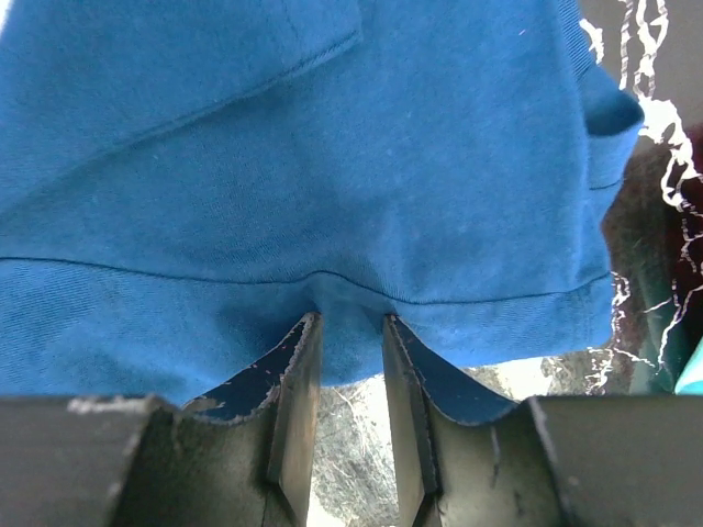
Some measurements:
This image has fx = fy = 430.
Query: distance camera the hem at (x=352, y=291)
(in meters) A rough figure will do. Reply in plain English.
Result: From the lens, the hem at (x=352, y=291) is about 0.15 m away.
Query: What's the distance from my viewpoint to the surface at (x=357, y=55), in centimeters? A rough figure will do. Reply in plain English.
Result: From the lens, the surface at (x=357, y=55) is about 12 cm away.
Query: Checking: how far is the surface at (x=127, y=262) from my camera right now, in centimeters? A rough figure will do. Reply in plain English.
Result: The distance between the lens and the surface at (x=127, y=262) is 12 cm.
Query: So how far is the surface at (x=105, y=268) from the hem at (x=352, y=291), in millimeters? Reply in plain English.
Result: The segment joining the surface at (x=105, y=268) and the hem at (x=352, y=291) has a length of 74 mm.
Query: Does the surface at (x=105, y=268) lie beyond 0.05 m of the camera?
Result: yes
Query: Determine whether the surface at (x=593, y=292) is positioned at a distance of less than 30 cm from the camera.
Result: yes
